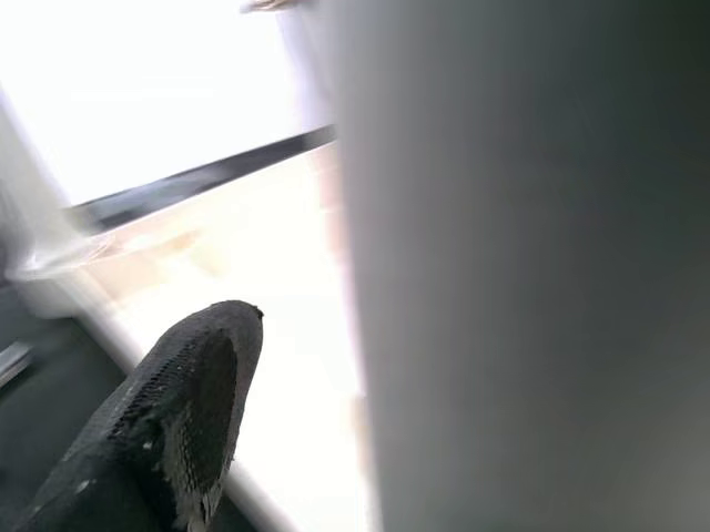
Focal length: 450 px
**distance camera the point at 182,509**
6.6cm

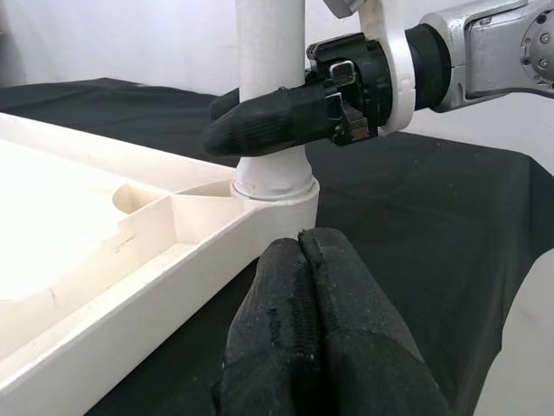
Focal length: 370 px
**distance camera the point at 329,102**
20.2cm

